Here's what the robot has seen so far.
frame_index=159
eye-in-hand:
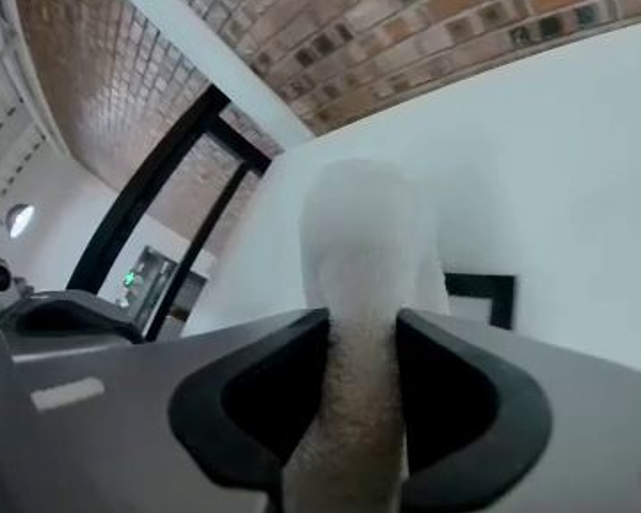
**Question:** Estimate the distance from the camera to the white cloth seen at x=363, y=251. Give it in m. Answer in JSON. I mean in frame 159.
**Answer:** {"value_m": 0.110}

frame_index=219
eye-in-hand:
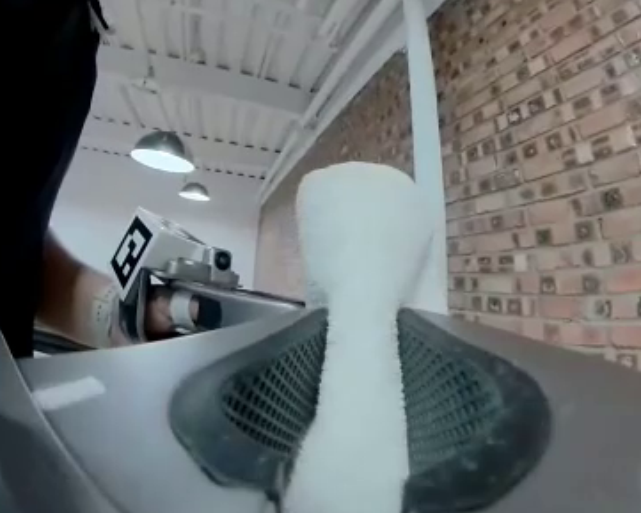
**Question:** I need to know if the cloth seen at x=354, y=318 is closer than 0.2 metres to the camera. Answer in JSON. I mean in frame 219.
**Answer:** {"value": true}

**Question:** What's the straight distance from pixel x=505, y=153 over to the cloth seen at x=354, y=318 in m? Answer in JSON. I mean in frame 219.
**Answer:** {"value_m": 0.785}

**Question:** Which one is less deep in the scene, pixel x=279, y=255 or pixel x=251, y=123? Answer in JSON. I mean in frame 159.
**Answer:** {"value": "pixel x=279, y=255"}

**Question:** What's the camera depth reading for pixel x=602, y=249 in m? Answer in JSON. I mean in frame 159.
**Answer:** {"value_m": 0.108}

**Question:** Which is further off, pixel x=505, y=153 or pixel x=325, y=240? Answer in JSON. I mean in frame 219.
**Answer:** {"value": "pixel x=505, y=153"}

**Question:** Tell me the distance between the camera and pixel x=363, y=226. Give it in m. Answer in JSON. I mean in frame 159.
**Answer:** {"value_m": 0.112}

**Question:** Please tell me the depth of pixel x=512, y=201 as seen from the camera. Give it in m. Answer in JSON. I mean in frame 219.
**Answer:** {"value_m": 0.616}

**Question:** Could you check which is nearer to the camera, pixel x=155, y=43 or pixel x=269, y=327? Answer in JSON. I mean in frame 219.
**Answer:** {"value": "pixel x=269, y=327"}

